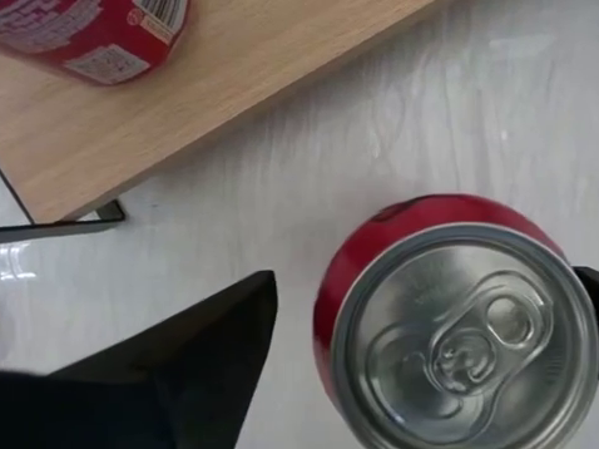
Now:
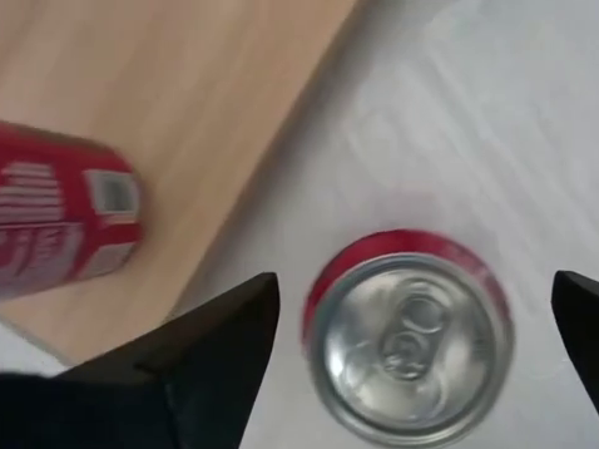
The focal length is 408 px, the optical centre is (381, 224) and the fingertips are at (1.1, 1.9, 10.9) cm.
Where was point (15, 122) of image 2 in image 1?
out of view
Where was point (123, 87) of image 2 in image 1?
out of view
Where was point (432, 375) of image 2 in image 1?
[485, 398]
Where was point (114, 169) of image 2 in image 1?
out of view
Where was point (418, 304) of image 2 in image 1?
[503, 306]
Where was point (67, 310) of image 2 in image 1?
[18, 103]
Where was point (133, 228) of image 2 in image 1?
[162, 49]
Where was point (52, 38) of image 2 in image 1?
out of view
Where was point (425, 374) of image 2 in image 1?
[477, 392]
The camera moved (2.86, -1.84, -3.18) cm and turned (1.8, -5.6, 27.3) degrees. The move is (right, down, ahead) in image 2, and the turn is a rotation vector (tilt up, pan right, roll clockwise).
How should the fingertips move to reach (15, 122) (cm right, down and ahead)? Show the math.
In image 1: out of view, so can't triangulate
Depth ~ 19.2 cm
Right of the camera ~ -17.5 cm
Down from the camera ~ -4.9 cm
Offset = (right, down, depth) - fingertips = (-17.5, -4.9, 19.2) - (1.1, 1.9, 10.9) = (-18.6, -6.8, 8.3) cm
Between the fingers? no
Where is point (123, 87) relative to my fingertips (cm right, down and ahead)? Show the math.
In image 1: out of view, so can't triangulate
Depth ~ 18.9 cm
Right of the camera ~ -12.1 cm
Down from the camera ~ -6.5 cm
Offset = (right, down, depth) - fingertips = (-12.1, -6.5, 18.9) - (1.1, 1.9, 10.9) = (-13.2, -8.4, 8.0) cm
Between the fingers? no
